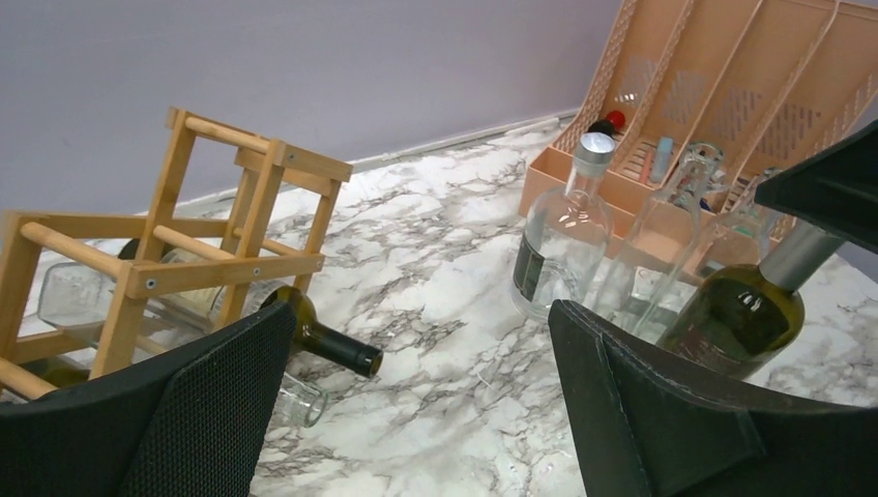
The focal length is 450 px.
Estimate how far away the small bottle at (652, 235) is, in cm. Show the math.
Actual size ≈ 5.7 cm
Opposite edges: (632, 224), (688, 255)
Size in the image = √((688 − 632)² + (255 − 224)²) = 64 px
Distance = focal length × actual size / size in the image = 450 × 5.7 / 64 = 40.1 cm
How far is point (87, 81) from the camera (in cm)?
51.7
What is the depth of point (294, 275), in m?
0.453
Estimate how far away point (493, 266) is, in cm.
61.0
